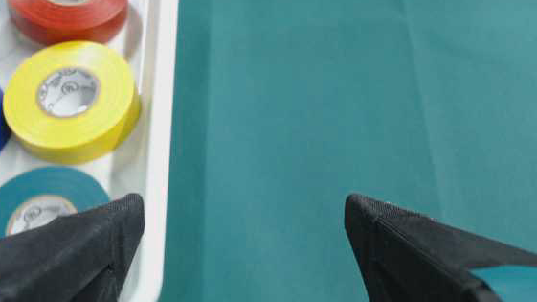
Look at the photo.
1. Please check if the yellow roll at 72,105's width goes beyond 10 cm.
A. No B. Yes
A. No
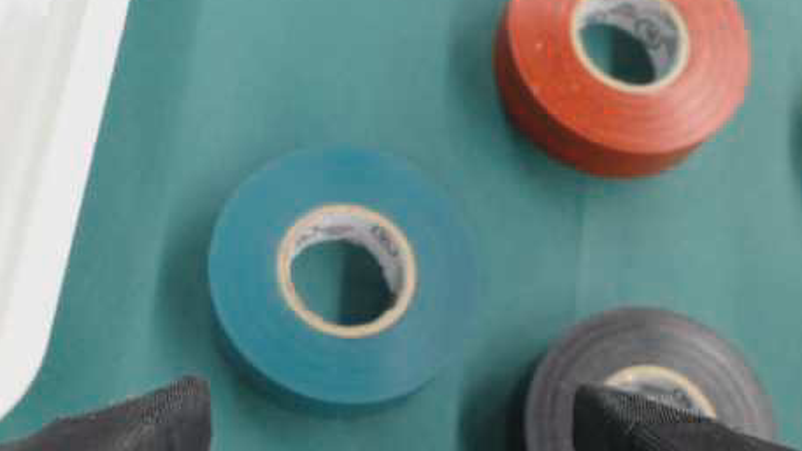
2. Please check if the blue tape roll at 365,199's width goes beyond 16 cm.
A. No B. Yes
A. No
